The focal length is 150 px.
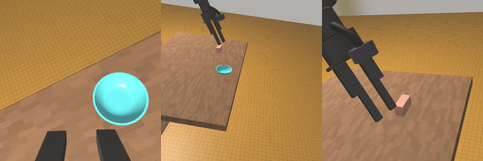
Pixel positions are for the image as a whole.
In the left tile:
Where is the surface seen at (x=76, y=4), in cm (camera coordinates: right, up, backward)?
(-4.7, 77.9, -158.6)

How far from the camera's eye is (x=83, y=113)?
0.252 metres

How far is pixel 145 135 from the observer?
0.748ft

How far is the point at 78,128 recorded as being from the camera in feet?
0.803

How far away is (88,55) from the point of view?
1.363 metres

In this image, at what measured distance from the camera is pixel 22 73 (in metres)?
1.387

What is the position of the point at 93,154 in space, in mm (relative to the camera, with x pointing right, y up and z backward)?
(20, -115, -228)

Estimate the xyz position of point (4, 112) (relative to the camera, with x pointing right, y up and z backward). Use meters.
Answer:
(-0.139, -0.058, -0.272)

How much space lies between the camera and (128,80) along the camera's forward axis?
0.245m

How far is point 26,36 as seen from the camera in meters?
1.530

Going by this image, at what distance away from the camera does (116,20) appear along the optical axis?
145.0cm

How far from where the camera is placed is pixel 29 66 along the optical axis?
55.31 inches
